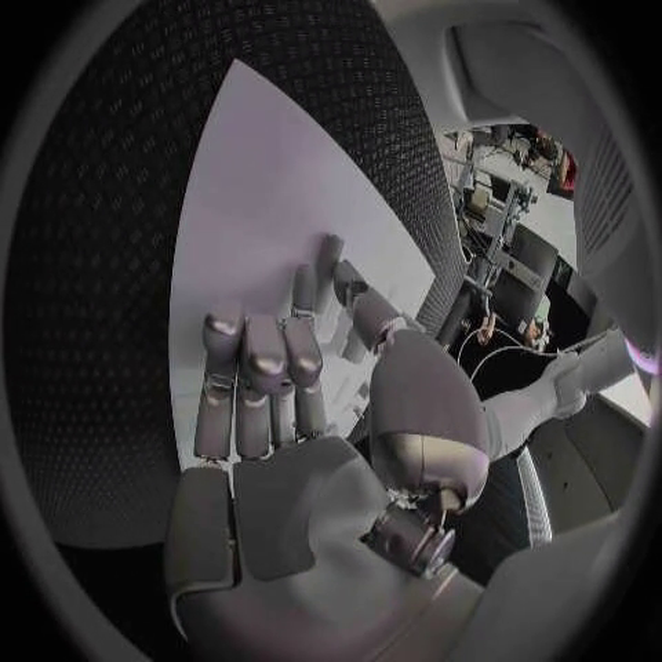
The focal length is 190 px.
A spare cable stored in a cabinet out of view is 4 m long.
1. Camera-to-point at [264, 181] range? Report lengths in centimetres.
9cm
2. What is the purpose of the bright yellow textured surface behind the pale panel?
The textured surface behind the pale panel is black or dark grey rather than bright yellow, and its purpose is not evident from the photo.
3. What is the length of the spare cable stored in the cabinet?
The spare cable is 4 m long.
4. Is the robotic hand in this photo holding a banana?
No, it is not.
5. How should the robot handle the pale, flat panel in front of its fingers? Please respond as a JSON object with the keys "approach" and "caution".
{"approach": "Grip it gently near an edge, with the thumb opposing the fingers.", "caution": "Avoid pressing hard on the flat face or dragging the fingertips across it."}
